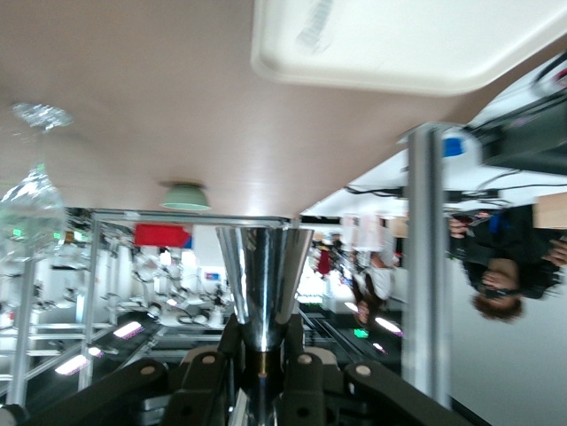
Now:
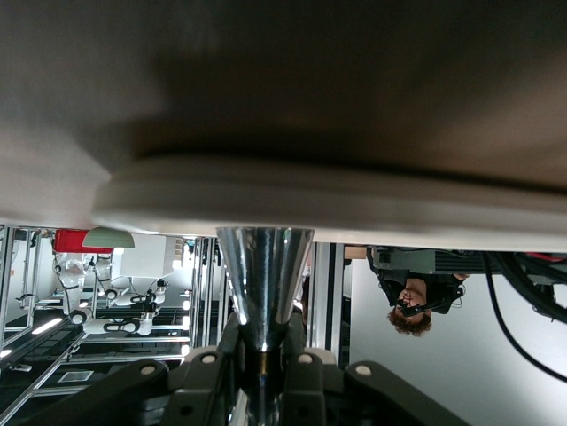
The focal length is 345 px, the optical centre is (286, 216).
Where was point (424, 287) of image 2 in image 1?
[515, 268]
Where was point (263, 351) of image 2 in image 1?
moved
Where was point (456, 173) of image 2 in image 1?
out of view
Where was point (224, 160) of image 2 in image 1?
out of view
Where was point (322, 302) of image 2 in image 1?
[422, 201]
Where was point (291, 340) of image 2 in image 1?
on the gripper
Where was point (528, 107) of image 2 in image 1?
out of view
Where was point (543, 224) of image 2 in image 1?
out of view
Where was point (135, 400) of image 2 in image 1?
on the gripper
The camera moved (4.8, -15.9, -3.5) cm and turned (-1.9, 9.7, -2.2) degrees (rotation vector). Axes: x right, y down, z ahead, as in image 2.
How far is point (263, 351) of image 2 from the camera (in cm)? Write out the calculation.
In image 1: it moved, so can't triangulate
Depth by eye ≈ 12.5 cm
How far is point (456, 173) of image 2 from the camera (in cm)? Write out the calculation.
In image 1: out of view, so can't triangulate
Depth by eye ≈ 8.4 cm
